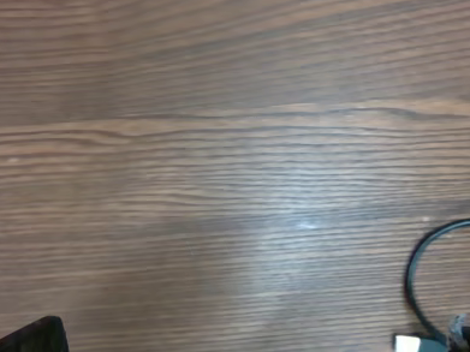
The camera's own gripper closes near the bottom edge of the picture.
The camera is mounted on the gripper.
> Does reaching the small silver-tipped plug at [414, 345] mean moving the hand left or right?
right
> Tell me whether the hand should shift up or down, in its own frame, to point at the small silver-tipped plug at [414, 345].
down
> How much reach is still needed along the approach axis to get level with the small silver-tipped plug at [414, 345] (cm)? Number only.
10.8
